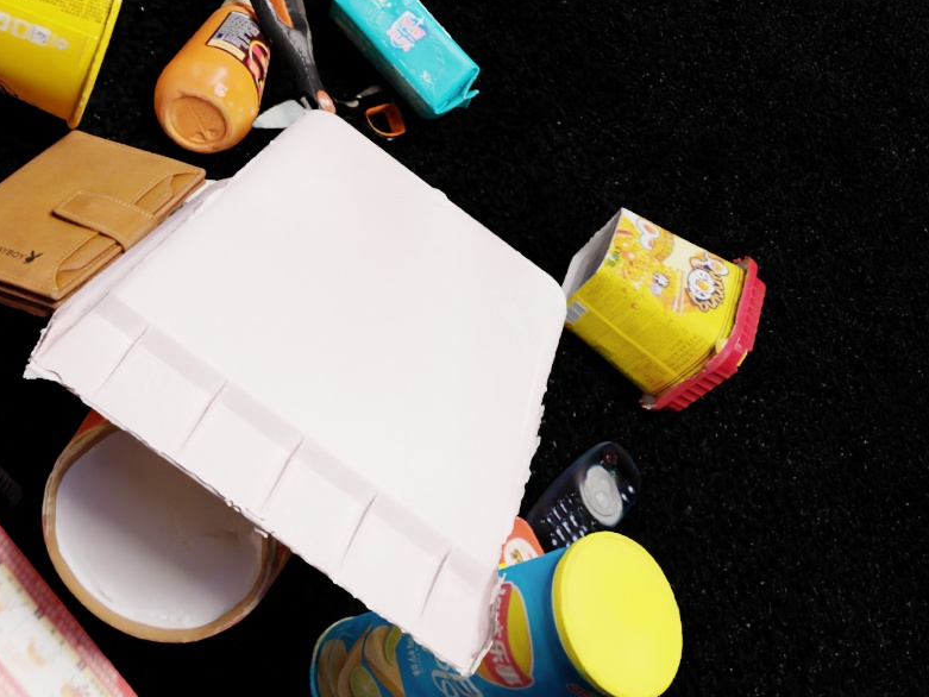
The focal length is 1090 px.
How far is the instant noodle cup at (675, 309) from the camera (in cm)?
83.8
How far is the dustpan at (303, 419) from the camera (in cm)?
55.0
